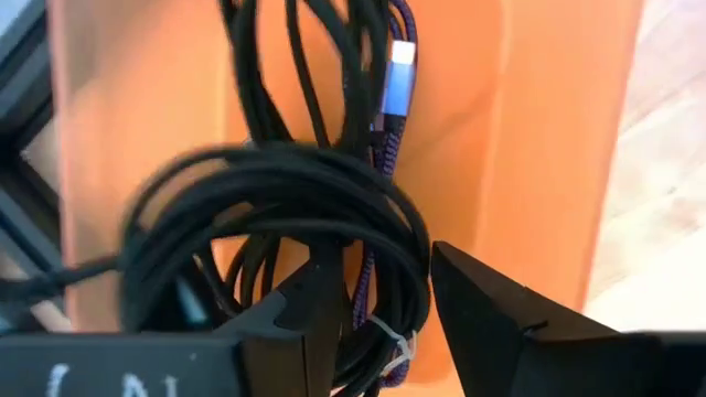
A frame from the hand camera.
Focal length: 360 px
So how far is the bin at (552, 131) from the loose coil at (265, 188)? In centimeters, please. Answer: 10.7
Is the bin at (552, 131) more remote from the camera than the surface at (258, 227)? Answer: yep
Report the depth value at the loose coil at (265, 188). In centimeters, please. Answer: 9.7
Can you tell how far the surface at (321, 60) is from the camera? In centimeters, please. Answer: 14.1
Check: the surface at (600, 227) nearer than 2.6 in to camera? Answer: nope
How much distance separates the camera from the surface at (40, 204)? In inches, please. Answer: 6.2
